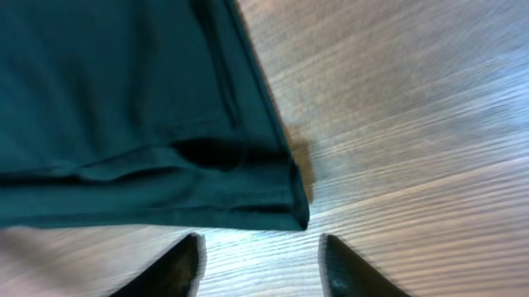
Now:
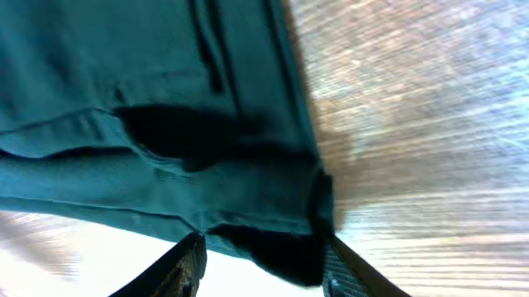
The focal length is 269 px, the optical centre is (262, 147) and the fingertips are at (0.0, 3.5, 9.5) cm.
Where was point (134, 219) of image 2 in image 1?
[175, 215]
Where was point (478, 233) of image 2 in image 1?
[384, 193]
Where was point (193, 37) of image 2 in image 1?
[220, 101]
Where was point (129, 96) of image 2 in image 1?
[179, 135]
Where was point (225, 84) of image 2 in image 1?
[238, 124]
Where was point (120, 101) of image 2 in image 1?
[173, 138]
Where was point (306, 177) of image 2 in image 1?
[285, 167]
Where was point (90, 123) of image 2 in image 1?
[150, 154]
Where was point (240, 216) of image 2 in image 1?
[251, 196]
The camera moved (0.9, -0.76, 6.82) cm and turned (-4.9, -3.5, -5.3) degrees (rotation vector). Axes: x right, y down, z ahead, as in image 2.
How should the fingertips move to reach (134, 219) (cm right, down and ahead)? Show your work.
Match in image 1: (175, 215)
Lens distortion: small
Corrected for the turn = (175, 215) rotated by (4.9, 3.5, 5.3) degrees = (189, 183)
Shift in x = 189 − 134 = 55 px
Pixels from centre = 189 − 262 = -73 px
Depth = (focal length × move right − pixels from centre × move ahead) / shift = (269 × 0.9 − (-73) × 6.82) / 55 = (242.1 − (-497.86)) / 55 = 739.96 / 55 = 13.5 cm
Right of the camera = (x − centre x) × depth / focal length = (134 − 262) × 13.5 / 269 = -6.4 cm
Down from the camera = (y − centre y) × depth / focal length = (219 − 147) × 13.5 / 269 = 3.6 cm
From the fingertips = (right, down, depth) − fingertips = (-6.4, 3.6, 13.5) − (0.0, 3.5, 9.5) = (-6.4, 0.1, 4.0) cm
Between the fingers? no
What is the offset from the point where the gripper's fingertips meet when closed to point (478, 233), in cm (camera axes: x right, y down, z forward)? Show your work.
Match in image 1: (384, 193)
Lens distortion: small
Corrected for the turn = (384, 193) rotated by (4.9, 3.5, 5.3) degrees = (399, 183)
Shift in x = 399 − 478 = -79 px
Pixels from centre = 399 − 262 = 137 px
Depth = (focal length × move right − pixels from centre × move ahead) / shift = (269 × 0.9 − 137 × 6.82) / (-79) = (242.1 − 934.34) / (-79) = -692.24 / (-79) = 8.8 cm
Right of the camera = (x − centre x) × depth / focal length = (478 − 262) × 8.8 / 269 = 7.1 cm
Down from the camera = (y − centre y) × depth / focal length = (233 − 147) × 8.8 / 269 = 2.8 cm
From the fingertips = (right, down, depth) − fingertips = (7.1, 2.8, 8.8) − (0.0, 3.5, 9.5) = (7.1, -0.7, -0.7) cm
Between the fingers? no
